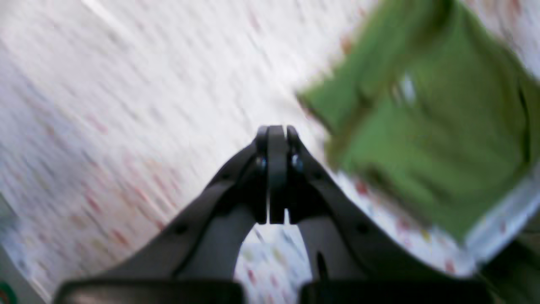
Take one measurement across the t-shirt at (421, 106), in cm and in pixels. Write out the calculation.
Physical size ~ 20.4 cm
Edge pixels: (351, 43), (513, 188)
Size in pixels = sqrt((513 - 351)**2 + (188 - 43)**2) = 217 px
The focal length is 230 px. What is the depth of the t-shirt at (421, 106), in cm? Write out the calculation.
Distance = focal length * physical size / size in pixels = 230 * 20.4 / 217 = 21.6 cm
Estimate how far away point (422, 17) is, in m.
0.209
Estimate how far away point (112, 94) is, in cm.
28.4
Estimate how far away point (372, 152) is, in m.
0.230
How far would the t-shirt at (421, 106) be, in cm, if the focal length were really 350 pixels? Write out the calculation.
Distance = focal length * physical size / size in pixels = 350 * 20.4 / 217 = 32.9 cm
